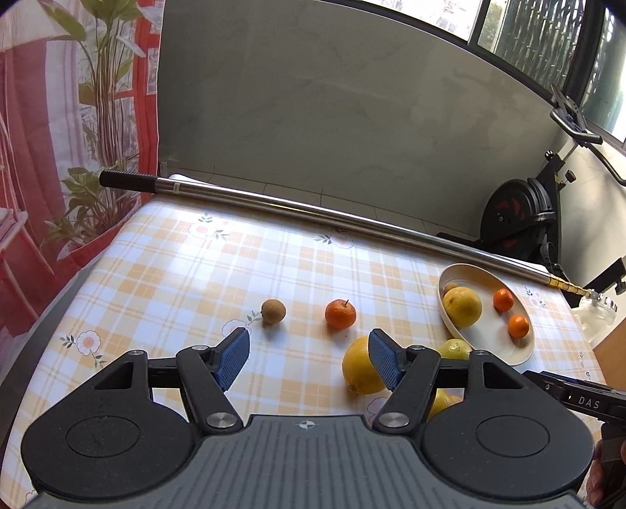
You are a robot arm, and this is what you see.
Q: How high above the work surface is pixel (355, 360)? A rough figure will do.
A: 4 centimetres
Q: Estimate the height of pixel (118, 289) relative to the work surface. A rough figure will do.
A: 0 centimetres
